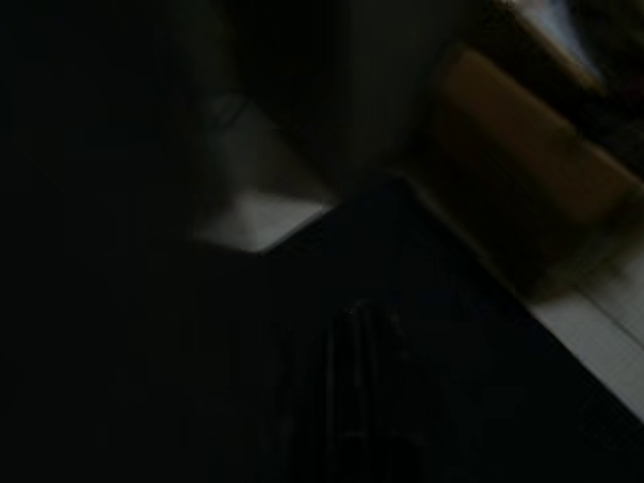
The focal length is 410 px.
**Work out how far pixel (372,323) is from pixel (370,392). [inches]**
0.7 inches.

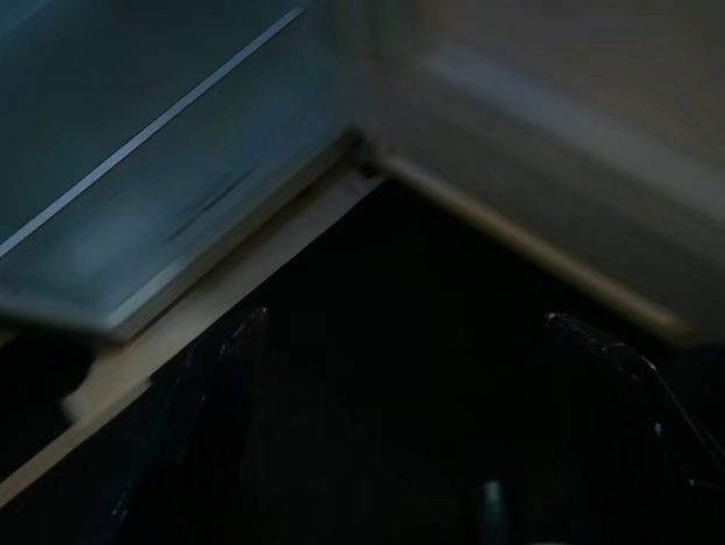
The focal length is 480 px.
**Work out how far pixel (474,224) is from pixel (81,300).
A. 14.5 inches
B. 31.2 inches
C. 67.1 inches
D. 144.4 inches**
A

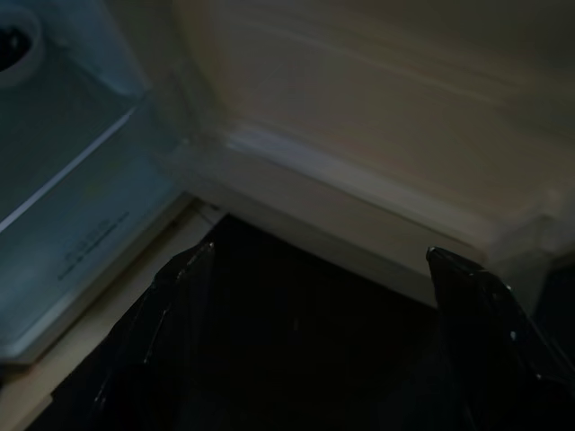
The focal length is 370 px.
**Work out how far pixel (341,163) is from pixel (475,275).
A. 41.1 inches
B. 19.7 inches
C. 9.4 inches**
C

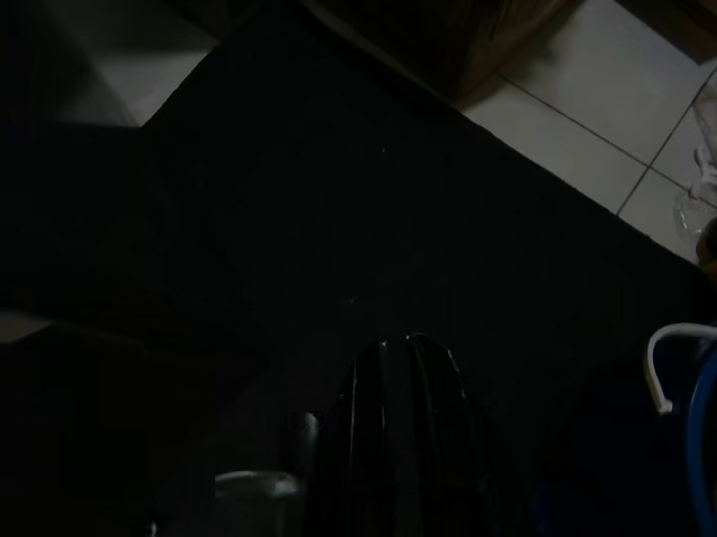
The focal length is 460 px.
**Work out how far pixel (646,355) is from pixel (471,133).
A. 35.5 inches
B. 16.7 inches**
B

